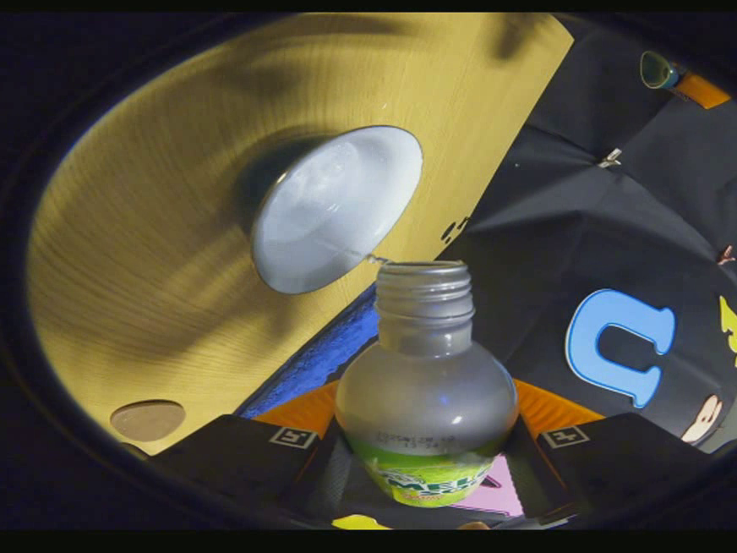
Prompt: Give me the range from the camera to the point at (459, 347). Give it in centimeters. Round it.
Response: About 9 centimetres from the camera.

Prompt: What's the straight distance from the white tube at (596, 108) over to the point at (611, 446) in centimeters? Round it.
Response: I can't spot any white tube.

